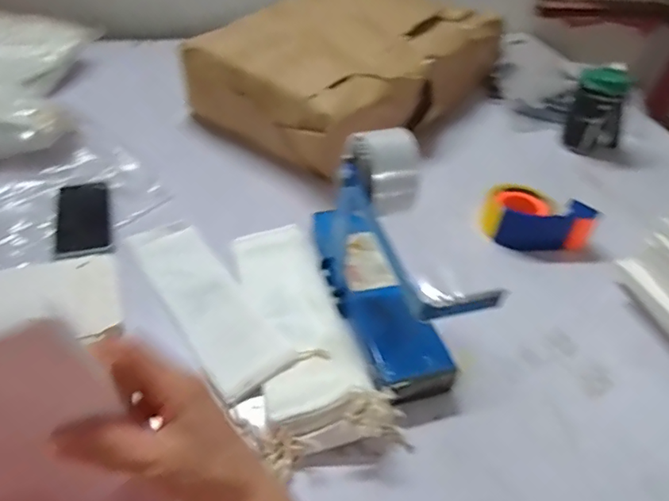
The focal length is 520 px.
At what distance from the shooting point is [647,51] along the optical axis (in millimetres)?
1446

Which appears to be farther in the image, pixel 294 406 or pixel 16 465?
pixel 294 406

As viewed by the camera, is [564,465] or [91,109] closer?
[564,465]

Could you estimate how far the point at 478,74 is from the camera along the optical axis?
1101mm

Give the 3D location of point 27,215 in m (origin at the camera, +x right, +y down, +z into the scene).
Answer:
(-0.433, -0.050, 0.729)

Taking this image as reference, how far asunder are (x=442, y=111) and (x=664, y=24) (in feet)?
2.65

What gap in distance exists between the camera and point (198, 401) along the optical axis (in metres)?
0.29

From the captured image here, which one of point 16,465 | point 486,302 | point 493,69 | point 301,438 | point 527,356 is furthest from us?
point 493,69

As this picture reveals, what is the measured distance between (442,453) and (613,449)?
7.10 inches

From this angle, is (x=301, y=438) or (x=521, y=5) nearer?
(x=301, y=438)

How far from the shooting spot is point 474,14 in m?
1.08

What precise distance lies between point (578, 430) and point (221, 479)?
1.404ft

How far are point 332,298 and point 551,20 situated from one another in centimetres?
117.0

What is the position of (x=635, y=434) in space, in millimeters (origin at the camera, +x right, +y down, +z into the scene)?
(316, 194, 561)

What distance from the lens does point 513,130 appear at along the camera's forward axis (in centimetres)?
103.9

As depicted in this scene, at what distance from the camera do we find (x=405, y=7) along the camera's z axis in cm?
122.7

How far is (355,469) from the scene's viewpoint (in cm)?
50.8

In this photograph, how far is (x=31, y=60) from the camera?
3.147ft

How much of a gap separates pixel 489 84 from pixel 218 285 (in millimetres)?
813

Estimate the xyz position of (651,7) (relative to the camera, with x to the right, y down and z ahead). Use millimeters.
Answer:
(823, -632, 1386)

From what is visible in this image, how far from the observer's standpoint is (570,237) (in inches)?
29.79

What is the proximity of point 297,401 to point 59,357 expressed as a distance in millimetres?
290

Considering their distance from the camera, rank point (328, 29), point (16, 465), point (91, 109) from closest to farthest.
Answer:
1. point (16, 465)
2. point (91, 109)
3. point (328, 29)
